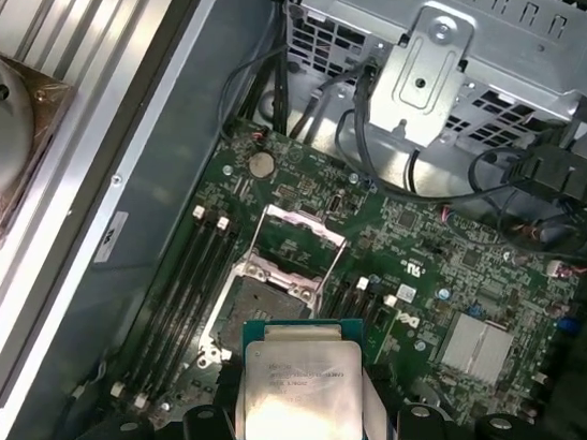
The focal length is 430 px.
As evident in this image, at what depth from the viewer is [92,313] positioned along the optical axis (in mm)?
250

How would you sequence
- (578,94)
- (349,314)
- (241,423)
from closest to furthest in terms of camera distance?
(241,423)
(578,94)
(349,314)

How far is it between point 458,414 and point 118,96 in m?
0.38

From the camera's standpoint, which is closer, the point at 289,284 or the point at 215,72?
the point at 215,72

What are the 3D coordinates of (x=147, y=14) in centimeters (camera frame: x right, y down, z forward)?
(-13.0, -18.3, 37.2)

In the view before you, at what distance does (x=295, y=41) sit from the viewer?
320 mm

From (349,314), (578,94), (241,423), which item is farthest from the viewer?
(349,314)

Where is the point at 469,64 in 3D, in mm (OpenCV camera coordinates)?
(110, -97, 267)

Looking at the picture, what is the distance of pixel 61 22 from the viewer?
1.221 feet

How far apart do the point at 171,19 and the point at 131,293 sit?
0.640 feet

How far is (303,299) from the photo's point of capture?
331 mm

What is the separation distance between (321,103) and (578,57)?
7.07 inches

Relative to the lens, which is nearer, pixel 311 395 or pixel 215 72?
pixel 311 395

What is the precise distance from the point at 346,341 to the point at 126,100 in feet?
0.47

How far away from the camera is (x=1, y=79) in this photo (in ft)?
1.09

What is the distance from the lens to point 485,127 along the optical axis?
0.32 meters

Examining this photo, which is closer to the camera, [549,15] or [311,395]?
[311,395]

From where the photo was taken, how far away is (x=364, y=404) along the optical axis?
5.88 inches

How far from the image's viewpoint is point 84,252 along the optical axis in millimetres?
188

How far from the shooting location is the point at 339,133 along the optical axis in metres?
0.36

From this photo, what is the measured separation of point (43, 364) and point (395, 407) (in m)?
0.16

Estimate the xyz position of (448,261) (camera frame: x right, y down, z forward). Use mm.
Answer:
(121, 32, 338)

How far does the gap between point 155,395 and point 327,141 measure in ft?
0.80
